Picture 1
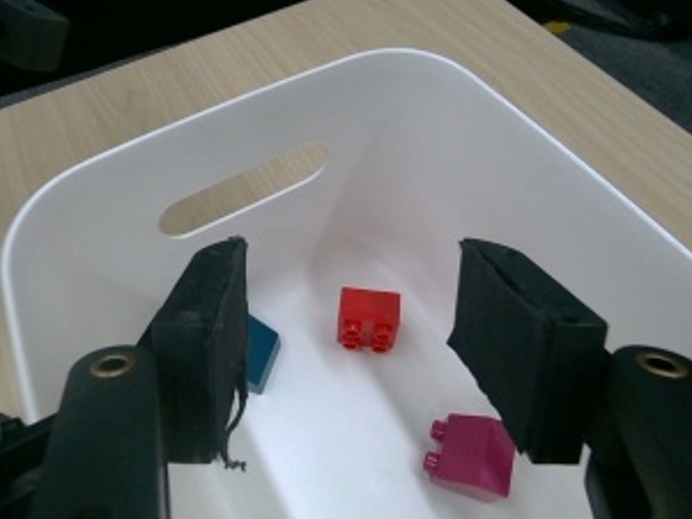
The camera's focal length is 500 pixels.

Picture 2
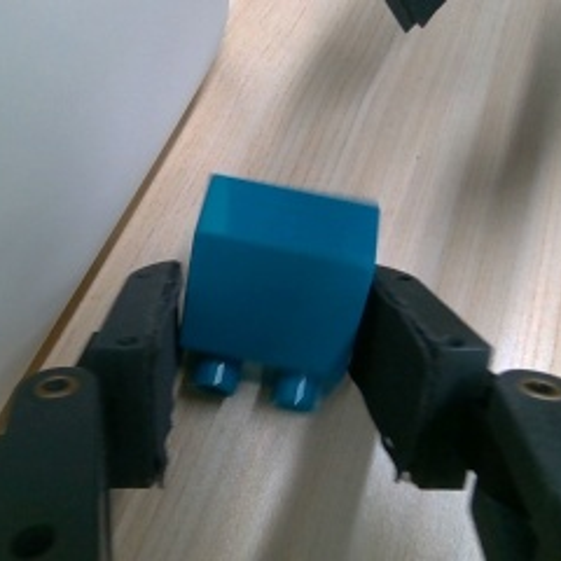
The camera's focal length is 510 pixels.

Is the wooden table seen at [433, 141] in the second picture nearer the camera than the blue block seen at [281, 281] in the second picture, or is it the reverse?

The blue block.

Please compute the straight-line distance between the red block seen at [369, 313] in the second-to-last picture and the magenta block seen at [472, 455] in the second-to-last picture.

81mm.

